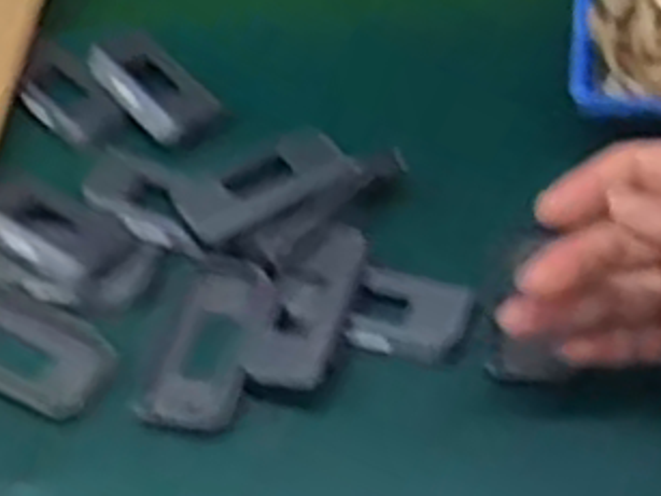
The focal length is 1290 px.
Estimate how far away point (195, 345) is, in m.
0.505
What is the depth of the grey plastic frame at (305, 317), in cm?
51.6
